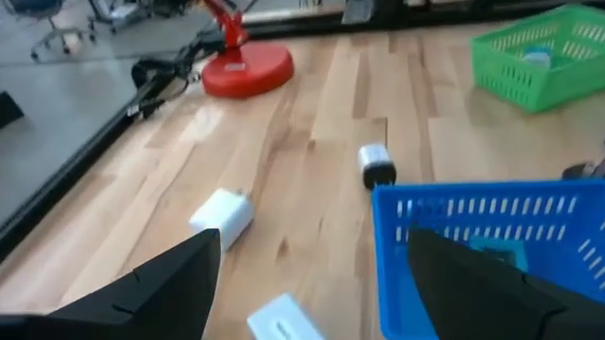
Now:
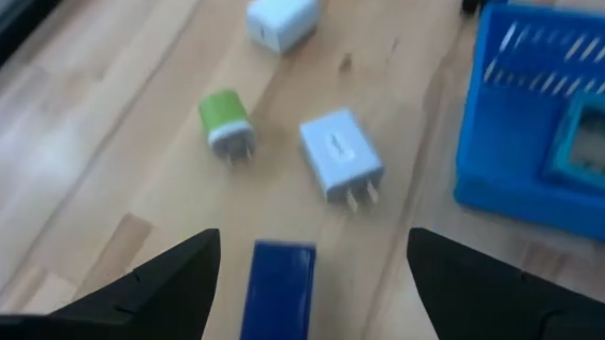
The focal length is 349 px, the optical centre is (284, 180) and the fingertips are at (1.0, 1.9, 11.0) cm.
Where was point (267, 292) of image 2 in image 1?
out of view
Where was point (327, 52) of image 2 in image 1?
[265, 240]
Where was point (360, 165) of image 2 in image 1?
out of view
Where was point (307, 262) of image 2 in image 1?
out of view
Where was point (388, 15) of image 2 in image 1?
[310, 200]
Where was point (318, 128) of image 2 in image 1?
[263, 317]
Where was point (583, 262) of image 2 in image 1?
out of view
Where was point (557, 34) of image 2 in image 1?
[433, 200]
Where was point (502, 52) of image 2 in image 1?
[400, 218]
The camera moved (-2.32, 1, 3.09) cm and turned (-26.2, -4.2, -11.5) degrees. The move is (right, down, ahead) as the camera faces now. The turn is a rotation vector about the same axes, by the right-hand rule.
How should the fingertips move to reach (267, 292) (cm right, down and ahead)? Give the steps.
Match in image 1: out of view, so can't triangulate
Estimated depth ≈ 18.2 cm
Right of the camera = (x - centre x) × depth / focal length = (267 - 284) × 18.2 / 349 = -0.9 cm
Down from the camera = (y - centre y) × depth / focal length = (292 - 180) × 18.2 / 349 = 5.8 cm
From the fingertips = (right, down, depth) - fingertips = (-0.9, 5.8, 18.2) - (1.0, 1.9, 11.0) = (-1.9, 3.9, 7.2) cm
Is that point where the fingertips would close? no
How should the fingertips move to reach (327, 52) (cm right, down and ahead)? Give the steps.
Match in image 1: (265, 240)
Lens distortion: small
With the camera's turn undone = (265, 240) rotated by (26.2, 4.2, 11.5) degrees = (295, 75)
Parallax in x = 295 - 327 = -32 px
Pixels from centre = 295 - 284 = 11 px
Depth = (focal length × move right - pixels from centre × move ahead) / parallax = (349 × (-2.32) - 11 × 3.09) / (-32) = (-809.68 - 33.99) / (-32) = -843.67 / (-32) = 26.4 cm
Right of the camera = (x - centre x) × depth / focal length = (327 - 284) × 26.4 / 349 = 3.3 cm
Down from the camera = (y - centre y) × depth / focal length = (52 - 180) × 26.4 / 349 = -9.7 cm
From the fingertips = (right, down, depth) - fingertips = (3.3, -9.7, 26.4) - (1.0, 1.9, 11.0) = (2.3, -11.6, 15.4) cm
Is that point where the fingertips would close? no
